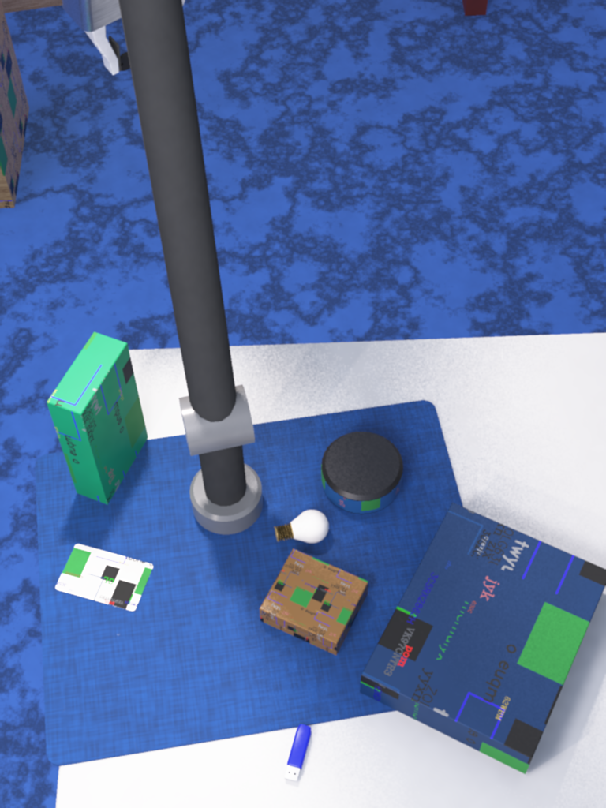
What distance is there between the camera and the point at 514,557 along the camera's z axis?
1.157 metres

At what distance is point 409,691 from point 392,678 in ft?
0.064

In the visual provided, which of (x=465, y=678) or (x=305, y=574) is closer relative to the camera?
(x=465, y=678)

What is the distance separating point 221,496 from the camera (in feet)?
3.904

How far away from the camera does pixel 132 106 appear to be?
3016 mm

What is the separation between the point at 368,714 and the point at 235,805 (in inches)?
5.82

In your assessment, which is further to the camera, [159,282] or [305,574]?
[159,282]

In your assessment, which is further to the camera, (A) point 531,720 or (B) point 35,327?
(B) point 35,327

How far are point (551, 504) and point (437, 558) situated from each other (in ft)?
0.529

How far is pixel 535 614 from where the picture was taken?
1122 mm

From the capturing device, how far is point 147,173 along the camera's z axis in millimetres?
2878

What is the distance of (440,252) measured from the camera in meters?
2.715

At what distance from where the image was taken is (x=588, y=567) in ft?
3.769

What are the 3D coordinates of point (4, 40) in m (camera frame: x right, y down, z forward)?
(-0.696, -0.847, 2.770)

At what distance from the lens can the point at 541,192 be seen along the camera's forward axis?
2.819m

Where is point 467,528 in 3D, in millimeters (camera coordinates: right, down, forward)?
(163, 123, 1176)

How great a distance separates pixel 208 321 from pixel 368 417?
0.347m
